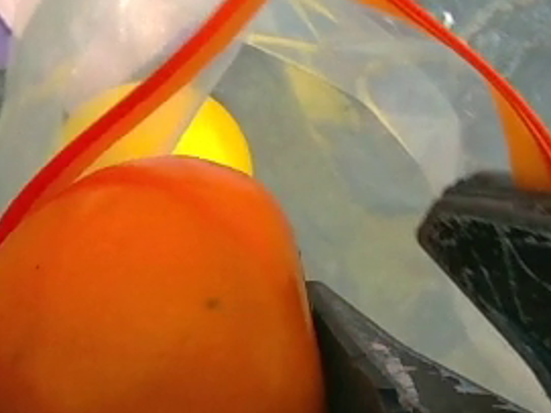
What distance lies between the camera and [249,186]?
12.4cm

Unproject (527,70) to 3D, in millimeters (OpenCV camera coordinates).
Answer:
(156, -86, 530)

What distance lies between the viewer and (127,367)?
99mm

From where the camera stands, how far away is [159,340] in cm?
10.0

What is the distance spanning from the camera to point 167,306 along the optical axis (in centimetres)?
10.2

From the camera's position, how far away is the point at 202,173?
123 mm

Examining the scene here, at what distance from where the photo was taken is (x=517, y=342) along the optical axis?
0.459 ft

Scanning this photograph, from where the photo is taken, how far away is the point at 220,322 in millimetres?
102

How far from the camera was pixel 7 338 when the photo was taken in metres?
0.10

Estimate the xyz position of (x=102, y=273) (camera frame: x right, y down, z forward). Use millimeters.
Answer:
(-23, 9, 104)

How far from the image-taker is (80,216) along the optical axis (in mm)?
113

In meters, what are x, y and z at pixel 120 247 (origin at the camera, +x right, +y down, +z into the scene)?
(-0.021, 0.006, 0.107)
